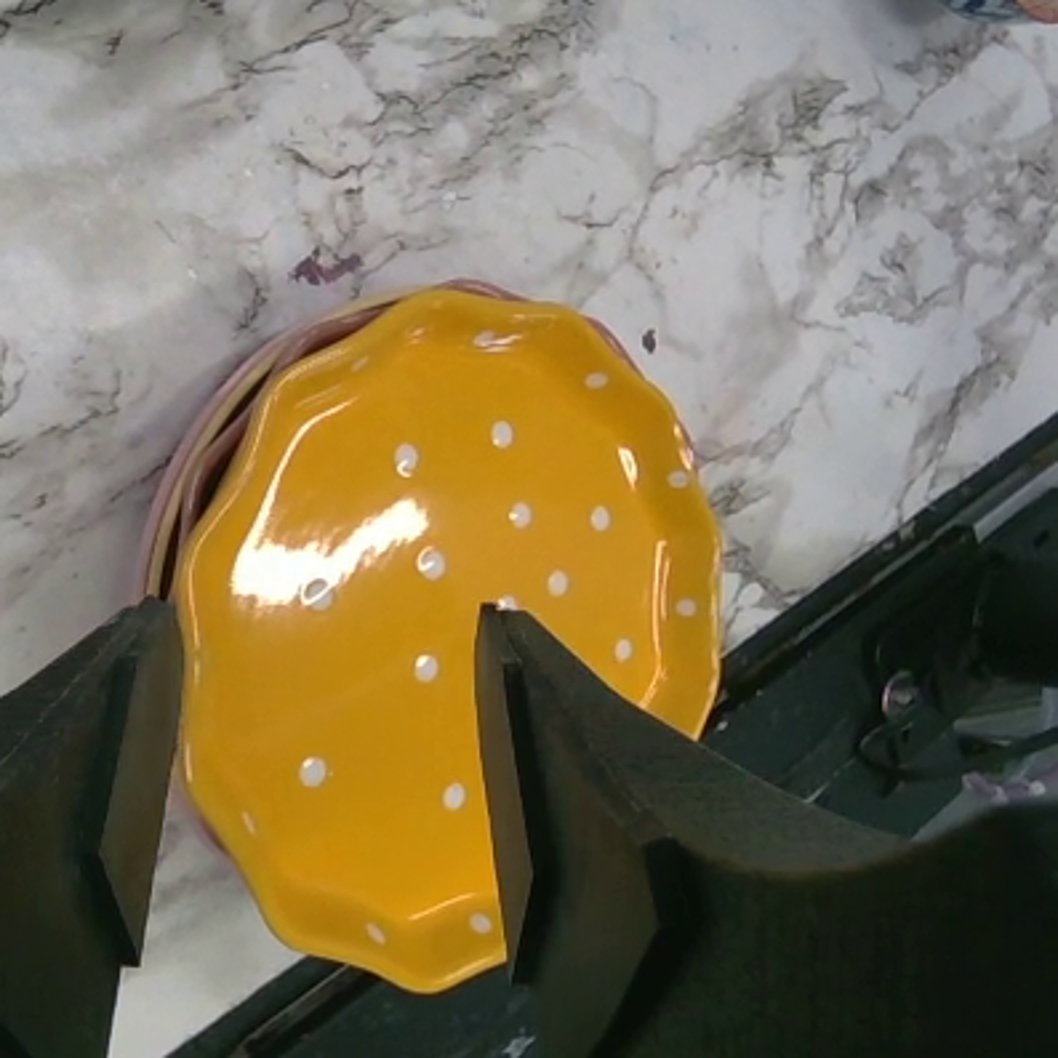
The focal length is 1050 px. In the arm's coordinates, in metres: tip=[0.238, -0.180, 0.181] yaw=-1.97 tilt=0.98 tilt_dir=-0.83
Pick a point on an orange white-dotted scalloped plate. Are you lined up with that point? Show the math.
Orange white-dotted scalloped plate: at (467, 454)
Where the gripper would land if lowered vertically: (35, 559)
Error right in the picture ≈ 0.112 m
Error up in the picture ≈ 0.030 m
Picture right, in the arm's axes = (cos(yaw), sin(yaw)) = (cos(-1.97), sin(-1.97)) = (-0.389, -0.921)
Picture up, in the arm's axes = (-sin(yaw), cos(yaw)) = (0.921, -0.389)
Move = error right · picture right + error up · picture up = 0.112 · (-0.389, -0.921) + 0.030 · (0.921, -0.389) = (-0.016, -0.115) m
Goal = tip + move = (0.238, -0.180) + (-0.016, -0.115) = (0.222, -0.295) m
Distance to move = √((-0.016)² + (-0.115)²) = 0.116 m
Lined up (within 0.02 m)? 0.116 ≥ 0.02, so no
